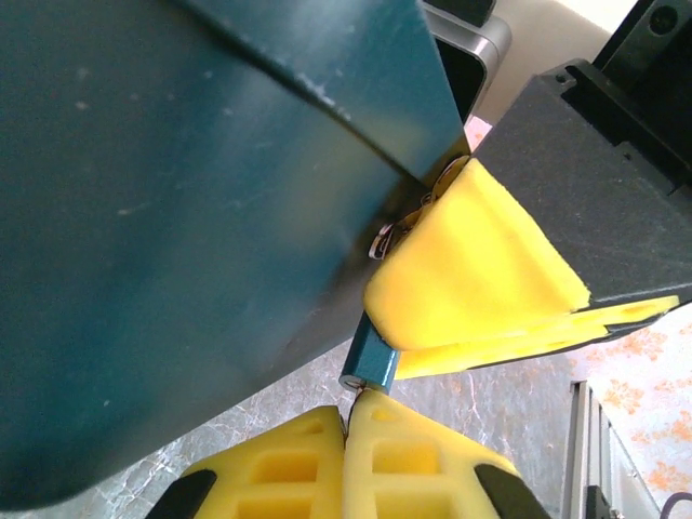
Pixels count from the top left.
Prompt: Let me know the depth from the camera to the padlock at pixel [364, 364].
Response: 9.4 centimeters

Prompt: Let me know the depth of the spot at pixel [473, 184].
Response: 8.4 centimeters

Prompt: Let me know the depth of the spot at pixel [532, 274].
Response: 7.7 centimeters

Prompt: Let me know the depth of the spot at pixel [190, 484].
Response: 6.1 centimeters

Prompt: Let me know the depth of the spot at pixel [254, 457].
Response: 6.9 centimeters

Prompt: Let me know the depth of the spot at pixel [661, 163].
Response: 9.7 centimeters

